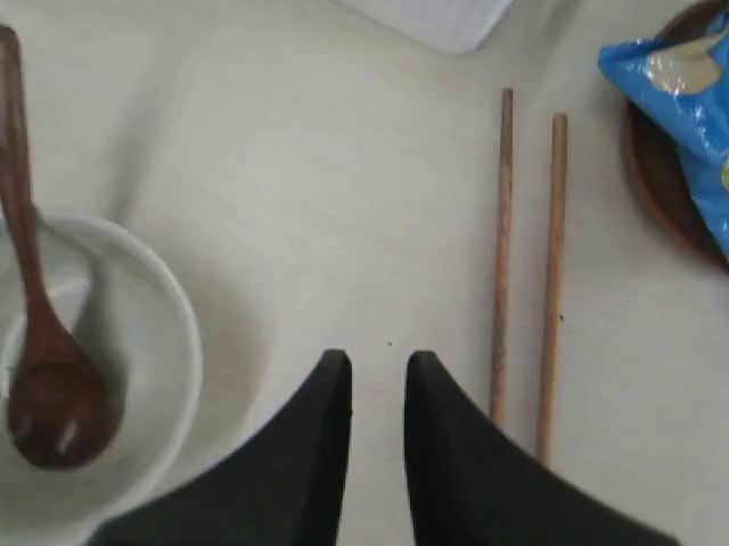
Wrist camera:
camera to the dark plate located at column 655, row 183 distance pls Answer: approximately 26.0 cm
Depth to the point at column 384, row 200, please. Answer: approximately 27.2 cm
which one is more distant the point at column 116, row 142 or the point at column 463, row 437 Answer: the point at column 116, row 142
